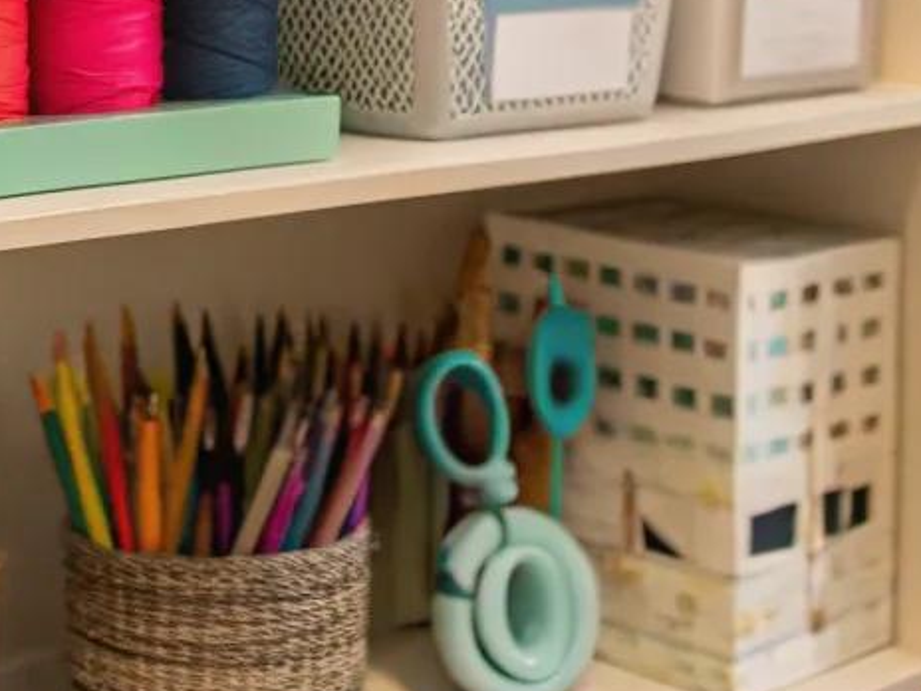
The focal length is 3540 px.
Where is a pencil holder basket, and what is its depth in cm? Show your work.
Position in the image: (217, 668)
Opposite edges: (68, 680), (366, 656)
Apparent size = √((366 − 68)² + (680 − 656)²) = 299 px
Physical size ≈ 14.5 cm
Depth = focal length × physical size ÷ apparent size = 3540 × 14.5 ÷ 299 = 171.7 cm
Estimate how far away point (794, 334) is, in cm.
188.2
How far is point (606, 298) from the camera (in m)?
1.943
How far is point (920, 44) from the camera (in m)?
1.918
